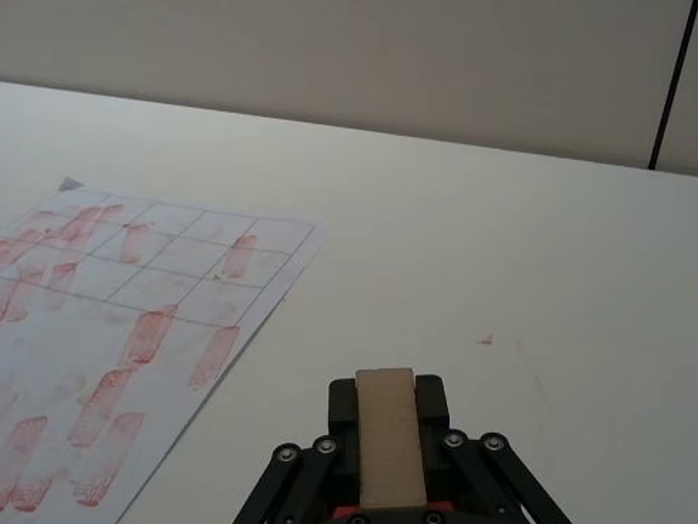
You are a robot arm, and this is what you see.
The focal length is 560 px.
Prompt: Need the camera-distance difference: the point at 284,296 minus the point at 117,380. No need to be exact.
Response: Something like 4 cm.

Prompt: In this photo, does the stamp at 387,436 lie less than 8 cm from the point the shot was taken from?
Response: No.

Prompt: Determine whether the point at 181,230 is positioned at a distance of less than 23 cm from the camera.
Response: No.

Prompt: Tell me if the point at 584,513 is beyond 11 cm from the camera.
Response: Yes.

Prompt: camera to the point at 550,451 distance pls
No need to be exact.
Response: 21 cm.

